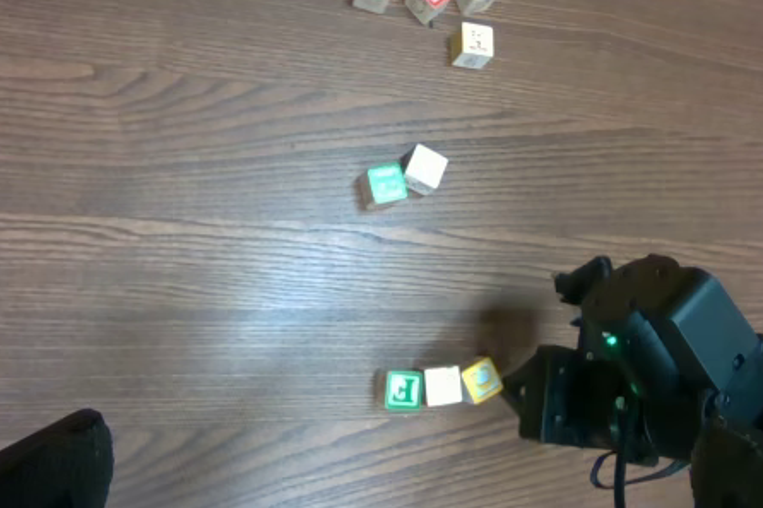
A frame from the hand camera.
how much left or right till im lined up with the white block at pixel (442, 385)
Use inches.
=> 1.5 inches right
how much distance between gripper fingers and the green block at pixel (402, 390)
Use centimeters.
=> approx. 35.9 centimeters
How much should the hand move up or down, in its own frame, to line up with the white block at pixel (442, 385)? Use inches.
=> 9.0 inches down
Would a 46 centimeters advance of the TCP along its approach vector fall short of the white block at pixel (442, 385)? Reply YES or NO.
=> NO
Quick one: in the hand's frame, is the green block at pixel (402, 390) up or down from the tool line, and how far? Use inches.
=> 9.0 inches down
